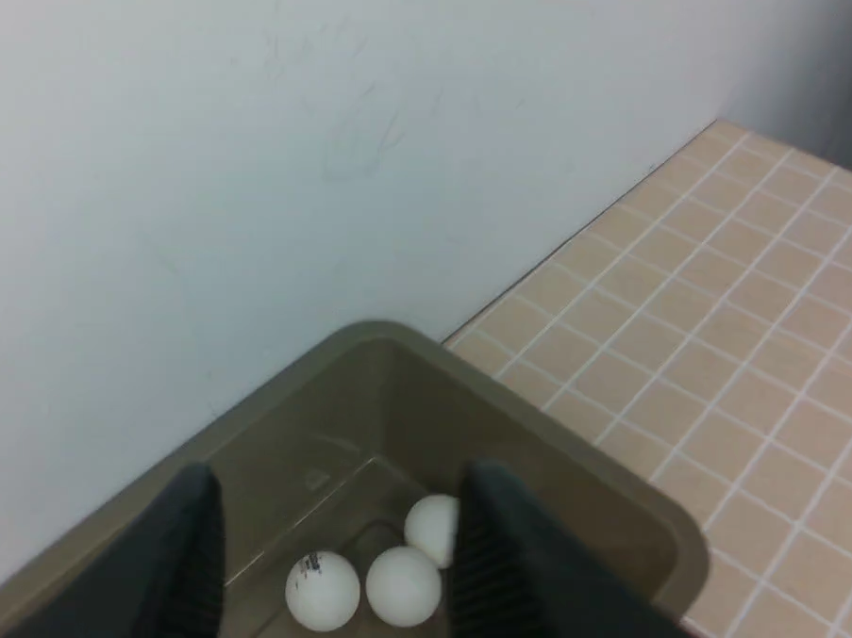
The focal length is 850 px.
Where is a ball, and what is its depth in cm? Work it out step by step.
Pixel: (403, 575)
Edges: (370, 603), (437, 570)
Size in the image = sqrt((437 - 370)^2 + (603 - 570)^2) = 75 px
Actual size: about 4.0 cm
Depth = focal length * actual size / size in the image = 850 * 4.0 / 75 = 45.3 cm
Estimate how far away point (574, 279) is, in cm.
64.9
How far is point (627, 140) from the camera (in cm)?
62.3
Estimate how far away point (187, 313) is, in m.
0.393
